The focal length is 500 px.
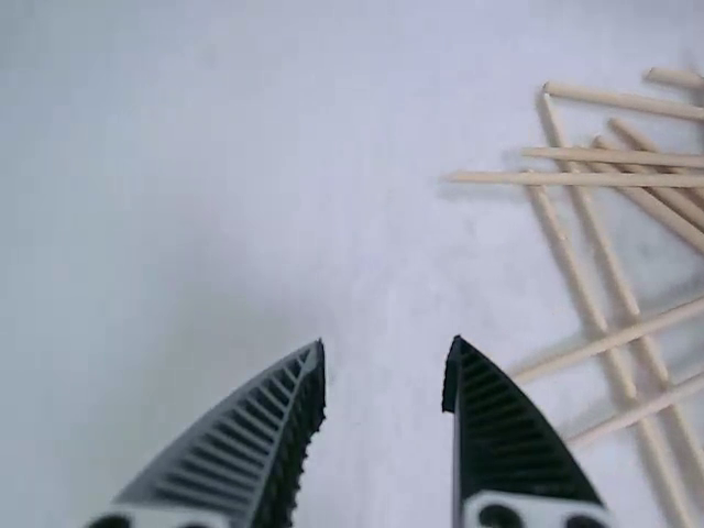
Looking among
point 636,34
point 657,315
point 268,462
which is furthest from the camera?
point 636,34

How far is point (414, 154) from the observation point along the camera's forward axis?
0.841ft

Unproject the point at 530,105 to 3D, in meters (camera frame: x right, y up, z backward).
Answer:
(0.087, 0.078, -0.244)

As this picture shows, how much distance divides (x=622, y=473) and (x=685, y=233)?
101mm

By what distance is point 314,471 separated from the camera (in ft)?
0.753

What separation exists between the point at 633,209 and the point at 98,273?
288mm

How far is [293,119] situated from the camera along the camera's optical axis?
0.286m

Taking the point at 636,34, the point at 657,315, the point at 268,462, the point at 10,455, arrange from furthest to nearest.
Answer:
the point at 10,455 → the point at 636,34 → the point at 657,315 → the point at 268,462

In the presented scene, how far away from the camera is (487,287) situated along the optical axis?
0.746 ft

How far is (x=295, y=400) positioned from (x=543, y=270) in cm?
15.4

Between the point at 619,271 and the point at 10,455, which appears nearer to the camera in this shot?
the point at 619,271

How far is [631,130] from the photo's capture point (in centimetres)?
22.5

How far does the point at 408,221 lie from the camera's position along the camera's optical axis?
248 mm

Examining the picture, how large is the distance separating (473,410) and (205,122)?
0.262 meters

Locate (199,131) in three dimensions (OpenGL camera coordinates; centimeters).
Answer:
(-9.4, 8.2, -30.5)

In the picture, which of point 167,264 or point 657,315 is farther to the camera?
point 167,264

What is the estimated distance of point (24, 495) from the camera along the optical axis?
274 mm

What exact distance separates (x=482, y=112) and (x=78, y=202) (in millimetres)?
253

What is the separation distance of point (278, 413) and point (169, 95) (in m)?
0.279

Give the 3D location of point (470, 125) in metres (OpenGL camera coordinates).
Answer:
(0.059, 0.070, -0.251)

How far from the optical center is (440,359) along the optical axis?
22.5 centimetres

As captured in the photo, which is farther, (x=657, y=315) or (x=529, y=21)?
(x=529, y=21)

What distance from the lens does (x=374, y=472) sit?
8.71 inches
